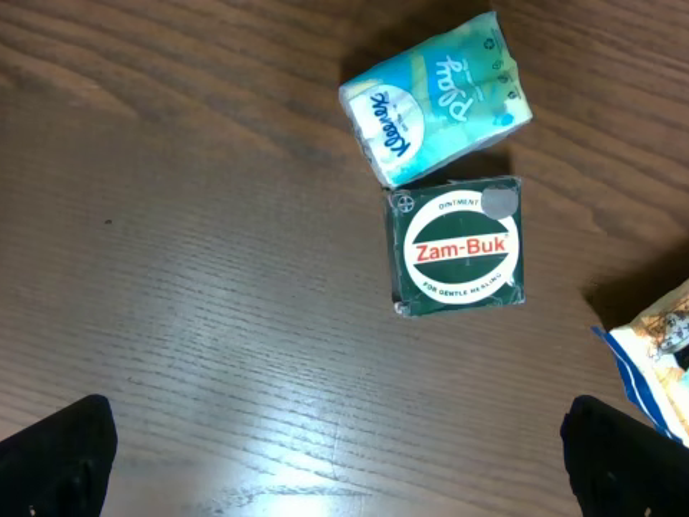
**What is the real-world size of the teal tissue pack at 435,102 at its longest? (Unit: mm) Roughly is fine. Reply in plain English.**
The longest visible dimension of the teal tissue pack at 435,102 is 76 millimeters.

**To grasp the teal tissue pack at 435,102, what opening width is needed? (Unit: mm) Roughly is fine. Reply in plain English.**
The width of the teal tissue pack at 435,102 is 50 millimeters.

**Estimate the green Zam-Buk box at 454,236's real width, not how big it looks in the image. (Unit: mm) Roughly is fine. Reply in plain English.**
Measured across, the green Zam-Buk box at 454,236 comes to 64 millimeters.

